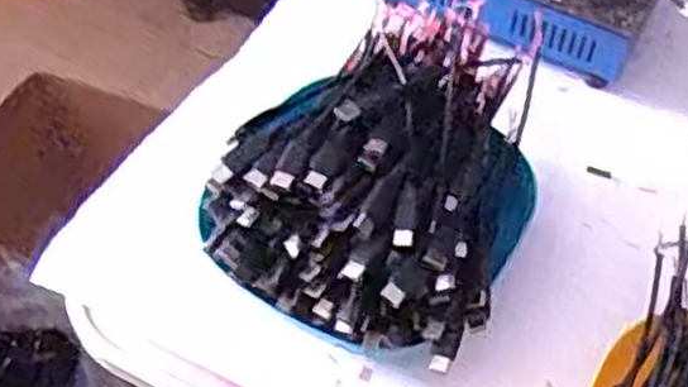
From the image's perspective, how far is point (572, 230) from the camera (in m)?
0.472

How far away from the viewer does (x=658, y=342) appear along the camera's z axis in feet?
1.308

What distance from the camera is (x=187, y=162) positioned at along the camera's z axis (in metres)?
0.513

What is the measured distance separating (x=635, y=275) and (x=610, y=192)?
0.167 feet

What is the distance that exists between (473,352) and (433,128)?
10.2cm

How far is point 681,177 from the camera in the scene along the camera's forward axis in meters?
0.497

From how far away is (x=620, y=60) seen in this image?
52.7 cm

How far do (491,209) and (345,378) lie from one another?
9.9 centimetres

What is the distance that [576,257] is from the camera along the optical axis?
1.521 feet

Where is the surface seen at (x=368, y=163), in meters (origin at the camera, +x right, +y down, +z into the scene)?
(0.011, -0.012, 0.406)

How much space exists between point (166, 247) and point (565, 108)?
0.219 meters

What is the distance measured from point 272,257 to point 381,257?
49 millimetres

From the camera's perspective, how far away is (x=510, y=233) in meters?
0.434

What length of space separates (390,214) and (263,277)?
2.56 inches

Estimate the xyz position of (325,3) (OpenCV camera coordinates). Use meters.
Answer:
(-0.009, -0.108, 0.571)

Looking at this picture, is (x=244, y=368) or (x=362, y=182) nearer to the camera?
(x=362, y=182)

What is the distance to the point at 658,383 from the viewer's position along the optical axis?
384mm

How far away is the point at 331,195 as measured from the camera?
399 mm

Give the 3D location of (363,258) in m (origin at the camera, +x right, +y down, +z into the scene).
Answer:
(0.008, 0.027, 0.395)
